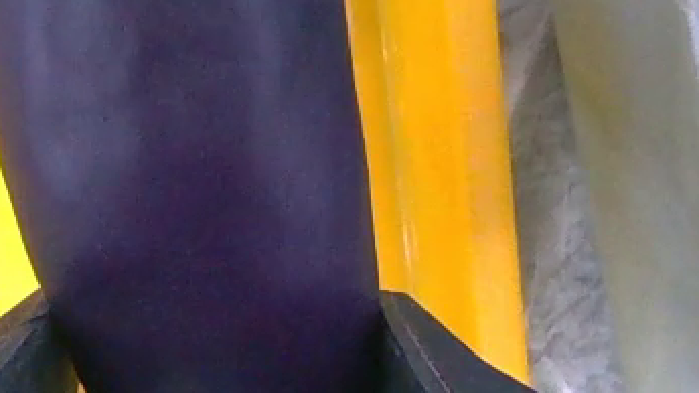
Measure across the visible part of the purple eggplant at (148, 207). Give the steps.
Actual span ~ 4.6 cm
Endpoints: (22, 224), (365, 179)
Span in pixels = sqrt((365 - 22)**2 + (224 - 179)**2) = 346 px
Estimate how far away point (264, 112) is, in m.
0.105
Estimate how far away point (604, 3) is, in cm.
20.3
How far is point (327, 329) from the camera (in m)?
0.119
